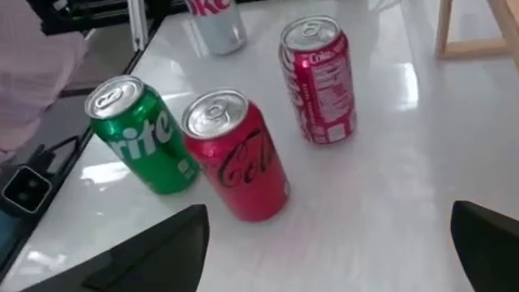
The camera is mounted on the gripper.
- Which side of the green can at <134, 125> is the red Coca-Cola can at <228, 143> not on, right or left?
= left
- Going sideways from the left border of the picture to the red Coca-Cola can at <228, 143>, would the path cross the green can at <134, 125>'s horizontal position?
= yes
